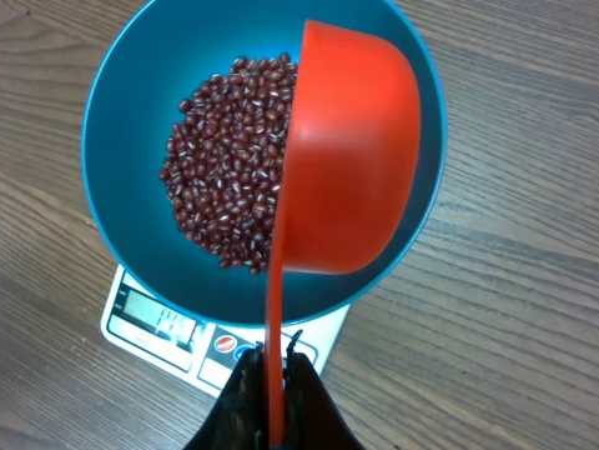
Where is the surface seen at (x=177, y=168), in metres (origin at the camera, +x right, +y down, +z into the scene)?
(-0.071, -0.033, 0.232)

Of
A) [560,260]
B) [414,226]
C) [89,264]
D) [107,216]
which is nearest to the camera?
[414,226]

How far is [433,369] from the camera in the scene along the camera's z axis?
26.3cm

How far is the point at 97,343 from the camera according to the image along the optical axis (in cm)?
29.3

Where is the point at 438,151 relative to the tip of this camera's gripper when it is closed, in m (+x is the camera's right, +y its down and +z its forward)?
(0.060, -0.064, 0.072)

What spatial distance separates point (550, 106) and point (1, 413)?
0.45m

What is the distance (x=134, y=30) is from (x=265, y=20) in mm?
68

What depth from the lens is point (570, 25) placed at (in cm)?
25.9

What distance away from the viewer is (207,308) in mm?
187

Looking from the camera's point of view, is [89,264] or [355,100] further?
[89,264]

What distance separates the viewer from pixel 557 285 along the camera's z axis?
255 millimetres

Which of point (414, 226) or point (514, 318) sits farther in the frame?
point (514, 318)

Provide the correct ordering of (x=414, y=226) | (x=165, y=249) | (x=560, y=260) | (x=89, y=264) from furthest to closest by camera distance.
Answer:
(x=89, y=264), (x=560, y=260), (x=165, y=249), (x=414, y=226)

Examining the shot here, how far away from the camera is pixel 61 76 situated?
30.5cm

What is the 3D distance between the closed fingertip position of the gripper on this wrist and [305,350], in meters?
0.16

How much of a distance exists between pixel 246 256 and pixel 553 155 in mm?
201

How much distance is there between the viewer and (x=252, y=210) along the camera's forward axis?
0.22 metres

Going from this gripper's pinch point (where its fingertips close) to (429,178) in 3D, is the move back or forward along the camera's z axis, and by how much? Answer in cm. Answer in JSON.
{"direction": "forward", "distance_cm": 7.6}

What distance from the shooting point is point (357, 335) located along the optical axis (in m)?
0.27

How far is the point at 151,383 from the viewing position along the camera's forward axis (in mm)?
287

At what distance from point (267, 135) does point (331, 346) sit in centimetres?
14.5

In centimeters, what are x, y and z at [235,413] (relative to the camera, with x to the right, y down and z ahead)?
(-1.0, 2.9, 6.3)

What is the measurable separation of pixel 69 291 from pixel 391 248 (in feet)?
0.81

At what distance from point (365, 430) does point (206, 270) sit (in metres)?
0.15

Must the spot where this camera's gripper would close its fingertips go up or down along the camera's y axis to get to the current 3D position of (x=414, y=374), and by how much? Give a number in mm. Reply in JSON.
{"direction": "down", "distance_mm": 62}

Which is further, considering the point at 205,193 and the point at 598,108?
the point at 598,108

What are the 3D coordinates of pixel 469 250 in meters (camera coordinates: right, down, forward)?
(0.109, 0.016, 0.263)
